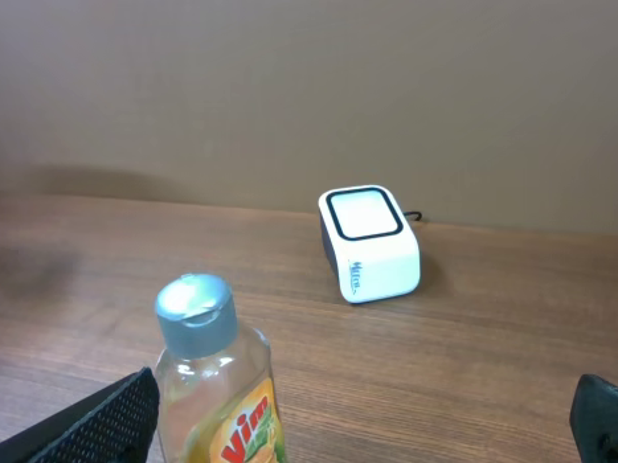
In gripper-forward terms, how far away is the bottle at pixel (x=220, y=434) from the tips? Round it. 0.07 meters
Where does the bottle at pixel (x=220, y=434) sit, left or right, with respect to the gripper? Left
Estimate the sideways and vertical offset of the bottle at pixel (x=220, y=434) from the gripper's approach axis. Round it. 0.07 meters to the left, then 0.09 meters down
